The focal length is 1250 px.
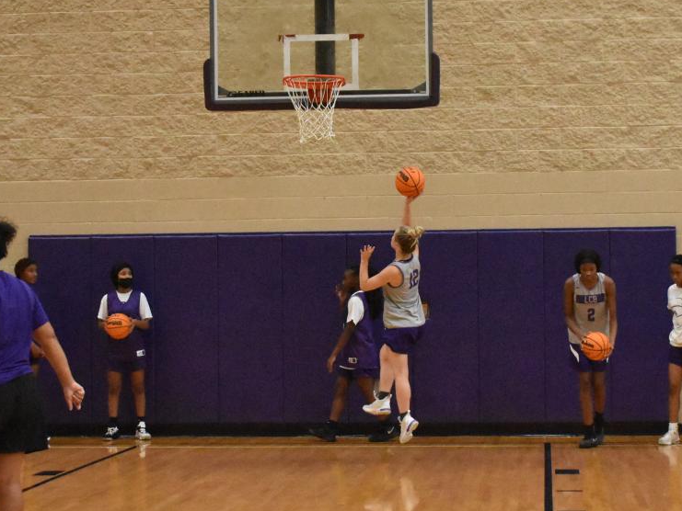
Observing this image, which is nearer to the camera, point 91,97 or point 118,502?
point 118,502

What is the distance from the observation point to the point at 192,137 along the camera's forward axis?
12.5 meters

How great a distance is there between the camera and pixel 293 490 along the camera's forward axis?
8964 millimetres

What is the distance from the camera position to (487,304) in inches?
472

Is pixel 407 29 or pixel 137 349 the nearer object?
pixel 407 29

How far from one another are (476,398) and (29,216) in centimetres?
479

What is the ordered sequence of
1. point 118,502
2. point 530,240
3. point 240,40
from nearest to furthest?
point 118,502
point 240,40
point 530,240

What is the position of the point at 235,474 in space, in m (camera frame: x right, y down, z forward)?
(-0.82, 1.71, 9.82)

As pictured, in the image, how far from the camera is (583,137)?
39.3 ft

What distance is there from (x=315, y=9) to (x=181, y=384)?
170 inches

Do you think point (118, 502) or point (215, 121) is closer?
point (118, 502)

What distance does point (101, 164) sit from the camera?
41.5 feet

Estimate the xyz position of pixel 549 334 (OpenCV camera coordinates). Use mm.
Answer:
(1989, 752, 11894)

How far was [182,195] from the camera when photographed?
41.1 feet

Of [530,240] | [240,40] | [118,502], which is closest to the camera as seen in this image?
[118,502]

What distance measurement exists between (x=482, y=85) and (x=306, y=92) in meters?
2.87

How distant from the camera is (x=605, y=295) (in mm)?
10705

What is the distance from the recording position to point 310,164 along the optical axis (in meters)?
12.4

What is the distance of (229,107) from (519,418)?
427 centimetres

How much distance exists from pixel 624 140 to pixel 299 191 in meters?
3.19

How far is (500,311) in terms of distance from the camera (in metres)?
12.0

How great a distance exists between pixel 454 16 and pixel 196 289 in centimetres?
367

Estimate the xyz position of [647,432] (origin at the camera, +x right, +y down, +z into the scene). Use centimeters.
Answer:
(294, 170, 1187)
